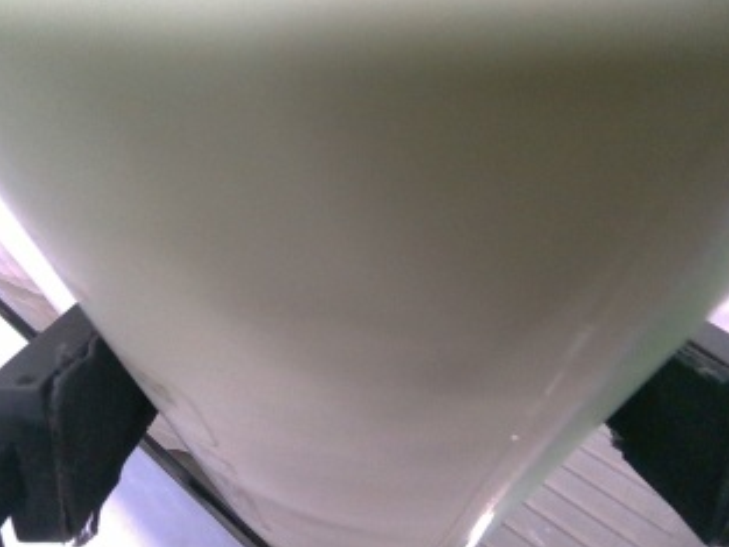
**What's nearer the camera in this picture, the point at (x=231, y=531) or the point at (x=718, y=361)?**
the point at (x=718, y=361)

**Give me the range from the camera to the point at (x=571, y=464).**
7.4 inches

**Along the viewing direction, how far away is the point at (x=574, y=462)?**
7.5 inches

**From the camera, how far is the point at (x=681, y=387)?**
3.0 inches

